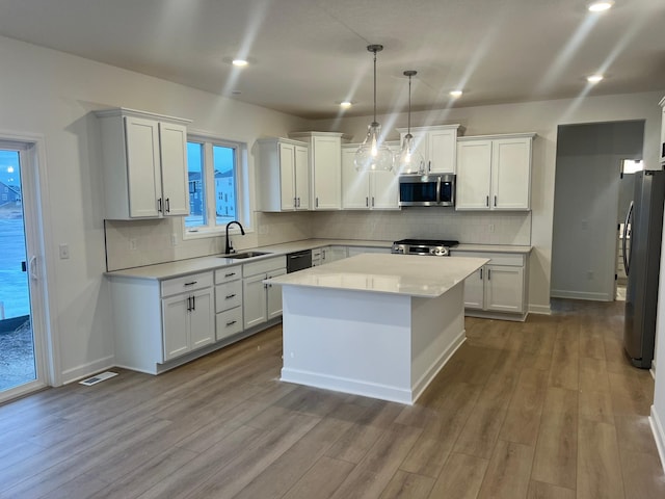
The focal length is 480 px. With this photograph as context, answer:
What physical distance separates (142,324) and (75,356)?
583mm

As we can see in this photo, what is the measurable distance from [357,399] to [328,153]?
13.3ft

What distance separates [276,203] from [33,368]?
3257mm

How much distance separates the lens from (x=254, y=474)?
104 inches

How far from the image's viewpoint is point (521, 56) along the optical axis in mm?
4043

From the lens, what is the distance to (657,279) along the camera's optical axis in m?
4.12

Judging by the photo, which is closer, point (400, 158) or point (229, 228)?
point (400, 158)

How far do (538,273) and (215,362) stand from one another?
13.7 feet

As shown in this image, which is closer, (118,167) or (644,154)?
(118,167)

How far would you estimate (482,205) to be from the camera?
6.10 metres

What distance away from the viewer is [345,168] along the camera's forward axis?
22.8ft

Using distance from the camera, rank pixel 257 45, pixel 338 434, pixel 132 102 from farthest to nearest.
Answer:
pixel 132 102 > pixel 257 45 > pixel 338 434

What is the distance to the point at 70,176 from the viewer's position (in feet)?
13.0

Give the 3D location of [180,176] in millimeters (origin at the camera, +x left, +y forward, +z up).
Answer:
(1445, 4570, 695)

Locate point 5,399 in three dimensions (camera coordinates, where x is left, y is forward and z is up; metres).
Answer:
(2.44, 3.59, -1.12)

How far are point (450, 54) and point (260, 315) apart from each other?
10.6 ft

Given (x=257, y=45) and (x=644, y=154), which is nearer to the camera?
(x=257, y=45)

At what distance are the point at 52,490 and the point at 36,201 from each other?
7.23 feet

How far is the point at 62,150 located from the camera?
153 inches

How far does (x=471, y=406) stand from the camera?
3.47 metres

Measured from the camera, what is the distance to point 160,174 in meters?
4.36

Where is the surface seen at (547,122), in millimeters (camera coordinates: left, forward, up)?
(-2658, 5965, 1577)

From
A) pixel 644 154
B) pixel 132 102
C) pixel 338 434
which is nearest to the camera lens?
pixel 338 434
